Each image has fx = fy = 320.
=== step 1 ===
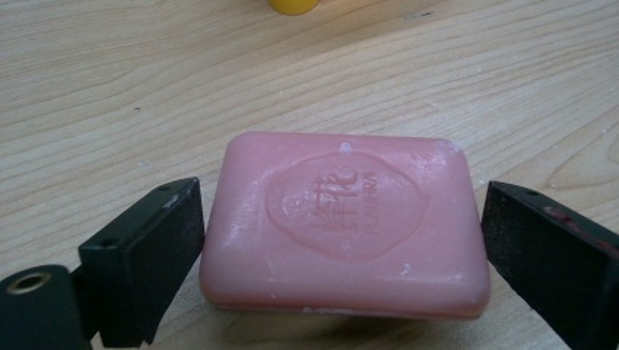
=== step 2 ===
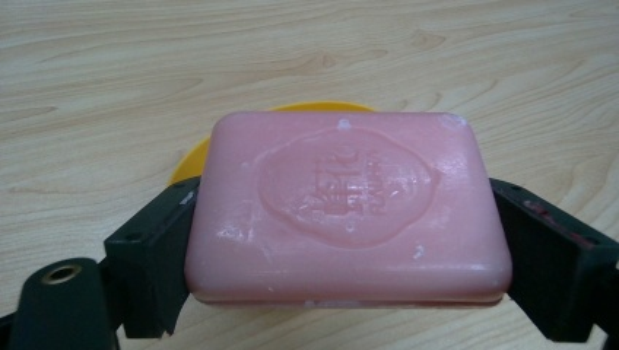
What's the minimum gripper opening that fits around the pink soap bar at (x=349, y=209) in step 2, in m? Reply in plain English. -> My estimate is 0.051 m.
